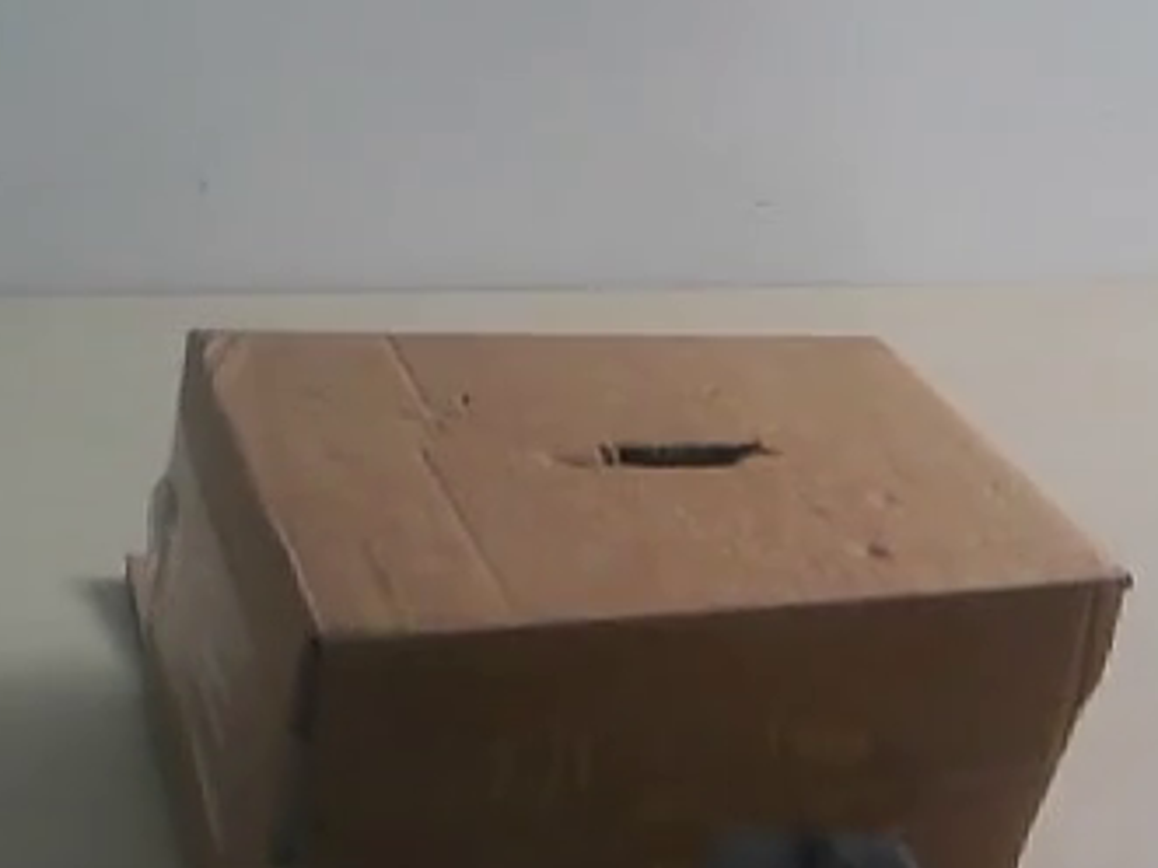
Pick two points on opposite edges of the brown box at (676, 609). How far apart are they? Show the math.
True size ≈ 22.4 cm
Edge pixels: (156, 706), (1078, 535)
Apparent size = √((1078 − 156)² + (706 − 535)²) = 938 px
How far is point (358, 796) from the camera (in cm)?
33.2
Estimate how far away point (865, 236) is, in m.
0.823
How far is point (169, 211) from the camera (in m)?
0.656
